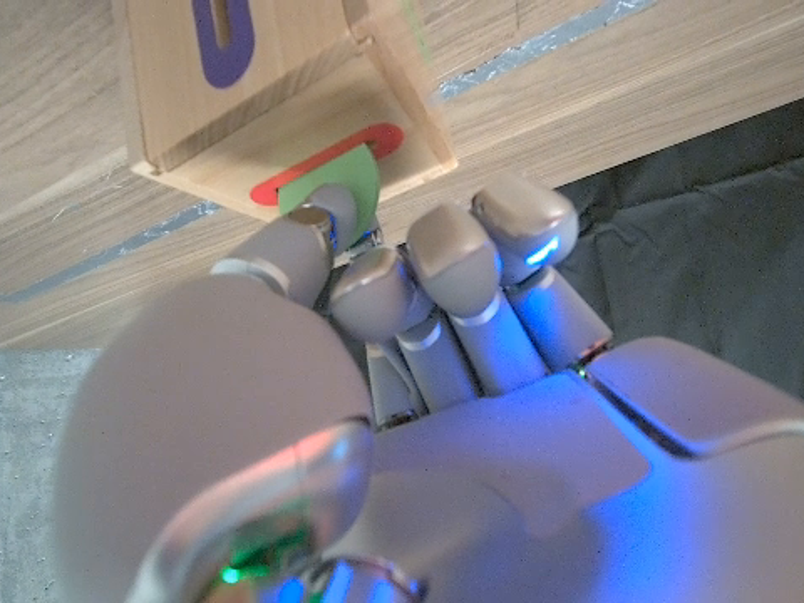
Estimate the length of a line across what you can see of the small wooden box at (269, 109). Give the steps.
Real span: about 10.1 cm
Edge pixels: (129, 109), (432, 109)
Span in the image = 432 - 129 = 303 px
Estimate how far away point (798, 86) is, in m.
0.39
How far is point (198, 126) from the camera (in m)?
0.12
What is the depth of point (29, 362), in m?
0.59
